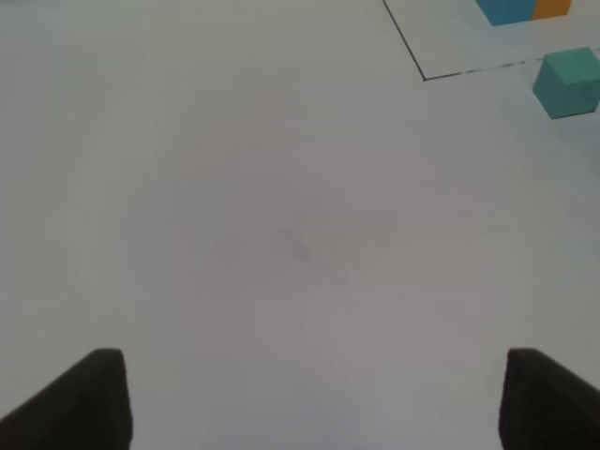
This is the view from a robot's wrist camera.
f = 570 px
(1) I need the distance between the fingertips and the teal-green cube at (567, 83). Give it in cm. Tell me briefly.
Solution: 43 cm away.
